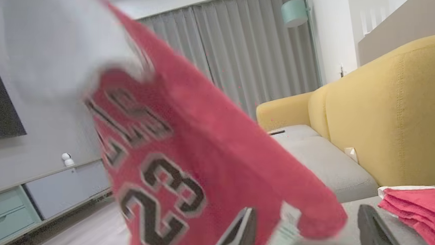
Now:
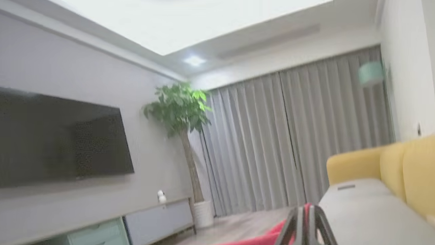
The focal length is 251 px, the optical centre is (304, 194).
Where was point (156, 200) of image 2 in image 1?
[62, 164]
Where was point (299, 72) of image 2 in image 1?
[217, 7]
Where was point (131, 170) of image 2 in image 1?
[21, 132]
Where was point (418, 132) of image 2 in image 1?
[341, 74]
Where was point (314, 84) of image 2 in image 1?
[235, 23]
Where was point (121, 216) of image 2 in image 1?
[21, 185]
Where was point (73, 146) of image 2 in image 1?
out of view
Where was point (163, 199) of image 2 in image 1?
[70, 162]
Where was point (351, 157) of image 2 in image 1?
[280, 104]
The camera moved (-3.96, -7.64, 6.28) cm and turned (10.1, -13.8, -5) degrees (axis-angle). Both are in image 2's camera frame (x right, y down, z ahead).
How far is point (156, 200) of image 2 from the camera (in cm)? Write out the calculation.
Same point in image 1: (62, 164)
Lens distortion: too large to triangulate
Depth ≈ 305.1 cm
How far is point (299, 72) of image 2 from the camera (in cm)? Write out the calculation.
Same point in image 1: (217, 7)
Lens distortion: small
With the camera's turn undone = (217, 7) rotated by (-10.1, 13.8, 5) degrees = (298, 71)
Parallax in x = 298 - 299 = -1 px, too small to triangulate
Depth ≈ 376.6 cm
